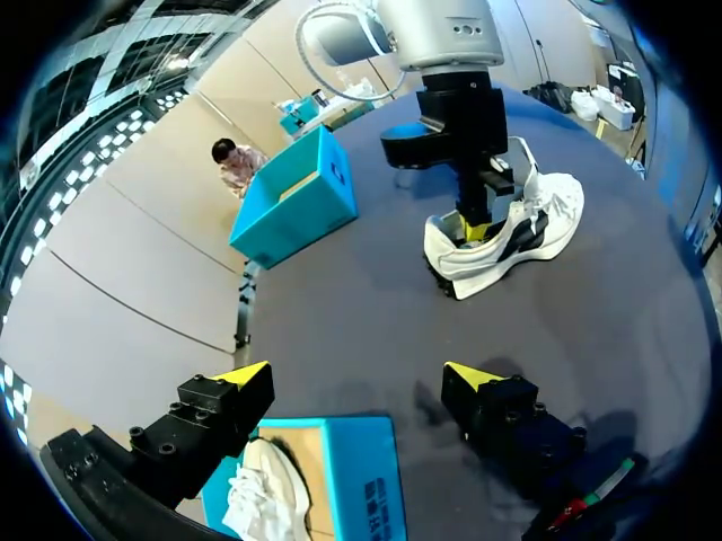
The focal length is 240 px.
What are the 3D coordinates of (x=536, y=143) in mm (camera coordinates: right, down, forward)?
(390, -292, 353)

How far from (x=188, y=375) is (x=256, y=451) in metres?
1.408

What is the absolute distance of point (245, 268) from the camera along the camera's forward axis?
224.7 centimetres

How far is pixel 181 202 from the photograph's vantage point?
5.483 ft

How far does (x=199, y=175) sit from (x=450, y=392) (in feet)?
9.137

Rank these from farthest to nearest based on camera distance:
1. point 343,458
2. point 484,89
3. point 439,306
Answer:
point 439,306
point 343,458
point 484,89

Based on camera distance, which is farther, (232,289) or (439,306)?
(232,289)

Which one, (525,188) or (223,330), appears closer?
(525,188)

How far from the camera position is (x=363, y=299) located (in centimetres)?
41.2

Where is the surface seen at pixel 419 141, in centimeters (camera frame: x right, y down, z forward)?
(4.7, -10.6, 16.1)

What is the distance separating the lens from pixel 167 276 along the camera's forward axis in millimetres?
1372

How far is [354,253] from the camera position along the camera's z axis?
480 millimetres

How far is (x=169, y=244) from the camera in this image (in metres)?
1.477

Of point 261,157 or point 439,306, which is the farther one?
point 261,157

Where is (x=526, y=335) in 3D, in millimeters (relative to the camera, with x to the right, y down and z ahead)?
(215, 75, 245)

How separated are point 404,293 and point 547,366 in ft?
0.804

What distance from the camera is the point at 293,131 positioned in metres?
1.586

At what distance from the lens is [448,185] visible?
0.432 metres

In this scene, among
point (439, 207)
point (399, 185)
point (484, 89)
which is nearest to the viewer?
point (484, 89)

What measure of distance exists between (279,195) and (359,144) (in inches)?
13.73

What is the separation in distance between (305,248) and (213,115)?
8.829ft

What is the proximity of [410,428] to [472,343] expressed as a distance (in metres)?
0.142

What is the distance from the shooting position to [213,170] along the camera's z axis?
6.964 feet
